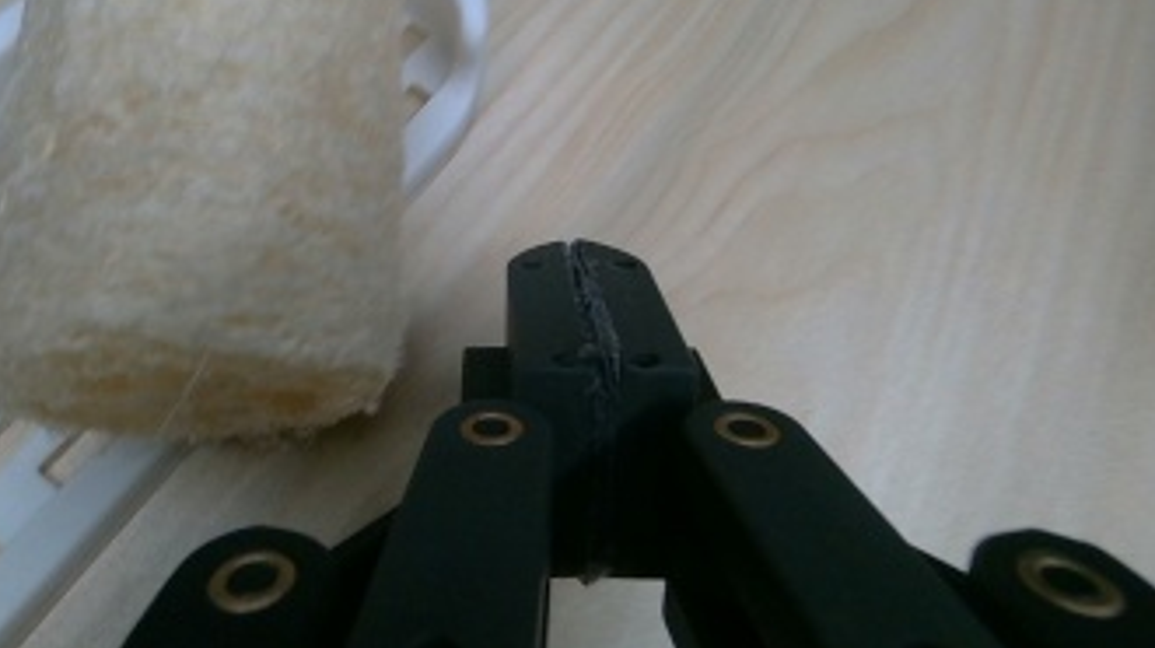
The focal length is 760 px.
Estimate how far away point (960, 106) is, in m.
0.157
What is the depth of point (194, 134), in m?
0.075
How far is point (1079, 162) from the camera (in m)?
0.154
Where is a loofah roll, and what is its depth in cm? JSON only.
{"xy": [176, 309], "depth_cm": 7.0}
